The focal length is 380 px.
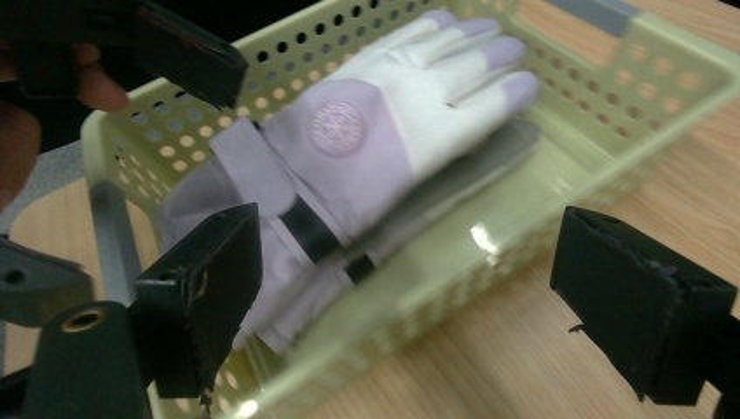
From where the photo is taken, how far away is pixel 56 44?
4.97 inches

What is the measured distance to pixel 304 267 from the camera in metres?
0.18

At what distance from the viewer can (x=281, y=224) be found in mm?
183

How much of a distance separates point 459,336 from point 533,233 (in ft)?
0.26

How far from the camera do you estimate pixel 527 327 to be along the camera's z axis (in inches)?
7.99

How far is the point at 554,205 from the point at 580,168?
4.76 inches

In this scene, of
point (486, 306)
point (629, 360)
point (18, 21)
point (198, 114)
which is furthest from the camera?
point (198, 114)

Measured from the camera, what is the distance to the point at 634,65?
211 millimetres

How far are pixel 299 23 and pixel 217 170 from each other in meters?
0.12

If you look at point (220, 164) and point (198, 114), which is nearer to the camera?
point (220, 164)

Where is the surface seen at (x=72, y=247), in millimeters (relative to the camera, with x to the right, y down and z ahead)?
(-216, 28, 274)

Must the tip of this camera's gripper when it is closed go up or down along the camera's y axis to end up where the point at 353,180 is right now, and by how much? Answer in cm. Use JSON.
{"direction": "up", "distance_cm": 2.1}

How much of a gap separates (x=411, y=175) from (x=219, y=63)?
0.10 m

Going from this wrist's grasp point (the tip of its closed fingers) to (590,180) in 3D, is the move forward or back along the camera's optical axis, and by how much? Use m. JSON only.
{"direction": "forward", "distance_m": 0.041}

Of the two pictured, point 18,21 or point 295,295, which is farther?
point 295,295

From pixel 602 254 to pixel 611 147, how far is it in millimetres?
208

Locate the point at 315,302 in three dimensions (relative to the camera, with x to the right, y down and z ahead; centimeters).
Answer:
(-2.9, 5.1, 20.6)

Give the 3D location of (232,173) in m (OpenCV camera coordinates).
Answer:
(-0.070, -0.018, 0.195)

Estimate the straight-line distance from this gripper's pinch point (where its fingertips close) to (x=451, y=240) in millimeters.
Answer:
132

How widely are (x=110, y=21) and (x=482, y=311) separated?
0.21m

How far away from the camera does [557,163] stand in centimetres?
25.5

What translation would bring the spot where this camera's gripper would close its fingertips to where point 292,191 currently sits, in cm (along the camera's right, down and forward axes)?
(-4.7, -1.5, 7.7)

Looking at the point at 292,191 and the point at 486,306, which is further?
the point at 486,306

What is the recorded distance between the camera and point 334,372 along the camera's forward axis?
0.512 feet

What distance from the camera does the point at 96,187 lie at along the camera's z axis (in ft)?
0.64

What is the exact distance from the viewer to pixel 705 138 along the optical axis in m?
0.25

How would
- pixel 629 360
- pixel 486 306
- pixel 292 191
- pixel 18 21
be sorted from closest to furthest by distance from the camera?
pixel 629 360 < pixel 18 21 < pixel 292 191 < pixel 486 306
